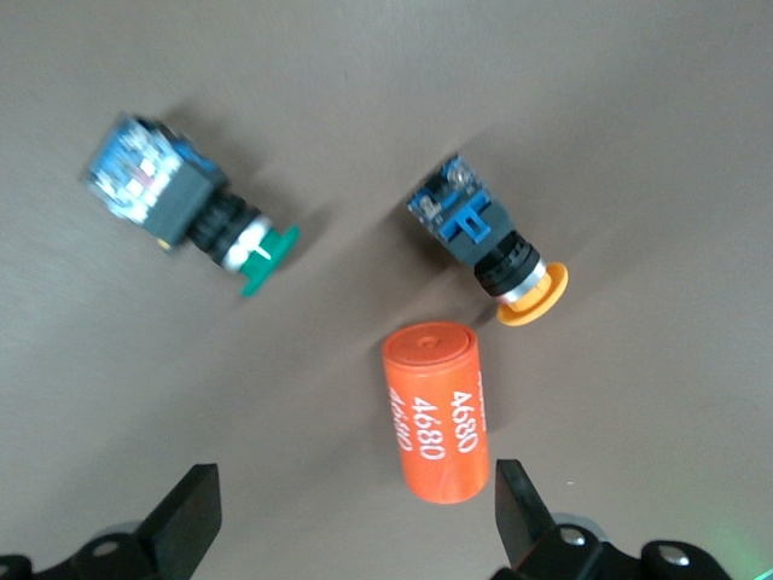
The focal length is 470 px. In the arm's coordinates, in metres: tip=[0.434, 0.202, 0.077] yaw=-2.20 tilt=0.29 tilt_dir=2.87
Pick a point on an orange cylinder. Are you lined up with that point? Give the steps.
Orange cylinder: at (430, 357)
Going straight down, the gripper lands at: (352, 359)
Gap right in the picture ≈ 0.033 m
Gap up in the picture ≈ 0.017 m
Picture right, in the arm's axes = (cos(yaw), sin(yaw)) = (cos(-2.20), sin(-2.20)) = (-0.589, -0.808)
Picture up, in the arm's axes = (-sin(yaw), cos(yaw)) = (0.808, -0.589)
Move = gap right * picture right + gap up * picture up = 0.033 * (-0.589, -0.808) + 0.017 * (0.808, -0.589) = (-0.006, -0.037) m
New position = tip + move = (0.434, 0.202) + (-0.006, -0.037) = (0.428, 0.165) m
Distance to move = sqrt((-0.006)^2 + (-0.037)^2) = 0.037 m
Lined up (within 0.02 m)? 0.037 >= 0.02, so no
